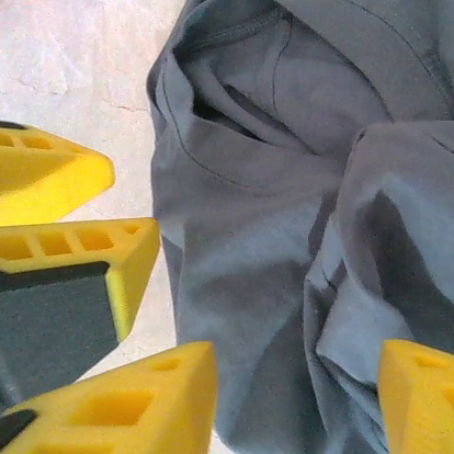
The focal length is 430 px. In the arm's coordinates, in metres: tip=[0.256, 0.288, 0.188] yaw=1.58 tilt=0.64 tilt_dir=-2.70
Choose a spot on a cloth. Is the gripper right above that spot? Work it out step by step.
Cloth: at (400, 155)
Where the gripper would land: (352, 316)
Gap right in the image ≈ 0.021 m
Gap up in the image ≈ 0.059 m
Image right, in the arm's axes = (cos(yaw), sin(yaw)) = (cos(1.58), sin(1.58)) = (-0.009, 1.000)
Image up, in the arm's axes = (-sin(yaw), cos(yaw)) = (-1.000, -0.009)
Move = gap right × image right + gap up × image up = 0.021 × (-0.009, 1.000) + 0.059 × (-1.000, -0.009) = (-0.059, 0.020) m
Target = tip + move = (0.256, 0.288) + (-0.059, 0.020) = (0.197, 0.308) m
Distance to move = √((-0.059)² + 0.020²) = 0.062 m
Lined up (within 0.02 m)? 0.062 ≥ 0.02, so no
